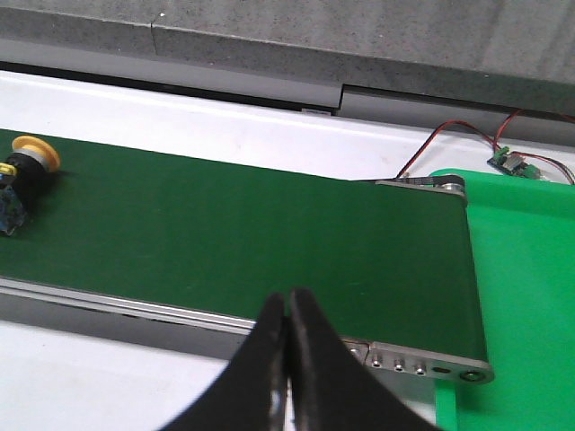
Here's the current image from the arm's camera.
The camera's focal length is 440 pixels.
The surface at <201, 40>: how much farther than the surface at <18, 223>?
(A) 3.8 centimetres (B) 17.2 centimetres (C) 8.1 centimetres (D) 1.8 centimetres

B

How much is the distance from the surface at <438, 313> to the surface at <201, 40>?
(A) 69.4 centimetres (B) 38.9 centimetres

B

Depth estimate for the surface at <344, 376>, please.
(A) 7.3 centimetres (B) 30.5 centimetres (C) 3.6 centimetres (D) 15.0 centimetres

A

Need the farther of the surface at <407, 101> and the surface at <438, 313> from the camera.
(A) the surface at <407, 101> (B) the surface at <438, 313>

A

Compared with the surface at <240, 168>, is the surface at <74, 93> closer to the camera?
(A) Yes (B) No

B

